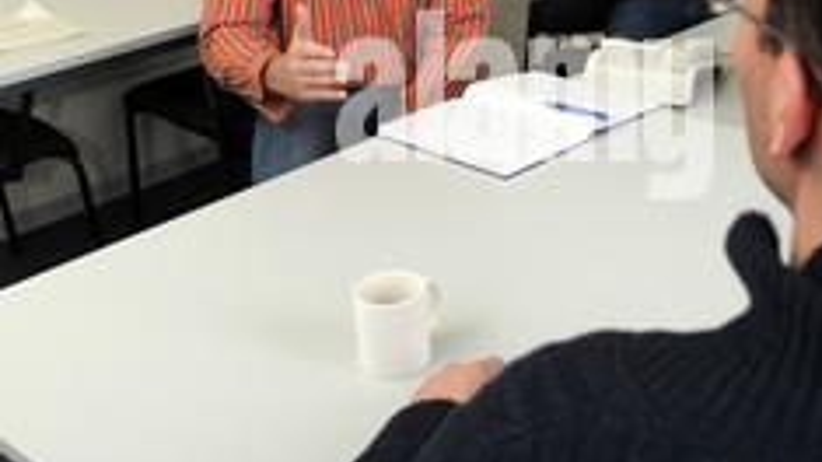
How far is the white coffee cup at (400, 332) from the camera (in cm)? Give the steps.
Endpoints: (395, 269), (395, 382)
Physical span ≈ 12.1 cm
Span in pixels = 382 - 269 = 113 px
Focal length ≈ 1120 px
Distance from the camera = focal length × physical span / span in pixels = 1120 × 12.1 / 113 = 119.9 cm
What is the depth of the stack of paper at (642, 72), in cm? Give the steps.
Endpoints: (584, 77), (715, 69)
Physical span ≈ 24.0 cm
Span in pixels = √((715 - 584)² + (77 - 69)²) = 131 px
Distance from the camera = focal length × physical span / span in pixels = 1120 × 24.0 / 131 = 205.2 cm
